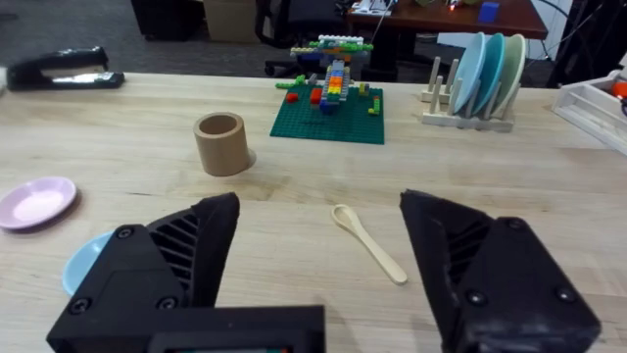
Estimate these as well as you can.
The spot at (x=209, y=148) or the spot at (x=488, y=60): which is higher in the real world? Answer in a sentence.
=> Of the spot at (x=209, y=148) and the spot at (x=488, y=60), the spot at (x=488, y=60) is higher.
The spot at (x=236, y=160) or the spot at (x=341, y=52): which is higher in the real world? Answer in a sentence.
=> The one that's higher is the spot at (x=341, y=52).
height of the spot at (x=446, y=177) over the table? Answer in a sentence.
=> Measured up from the table, the spot at (x=446, y=177) is at 0.0 in.
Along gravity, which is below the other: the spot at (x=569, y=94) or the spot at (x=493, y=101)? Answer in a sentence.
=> Of the spot at (x=569, y=94) and the spot at (x=493, y=101), the spot at (x=569, y=94) is lower.
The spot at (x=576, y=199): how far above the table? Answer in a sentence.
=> Measured up from the table, the spot at (x=576, y=199) is at 0.0 in.
